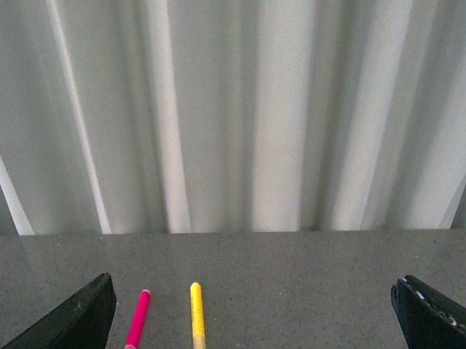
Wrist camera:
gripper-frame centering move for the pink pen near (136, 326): left by 0.12 metres, then down by 0.28 metres
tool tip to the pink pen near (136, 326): 0.38 metres
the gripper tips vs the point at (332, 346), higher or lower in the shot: higher
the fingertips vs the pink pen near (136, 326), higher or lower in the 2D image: higher
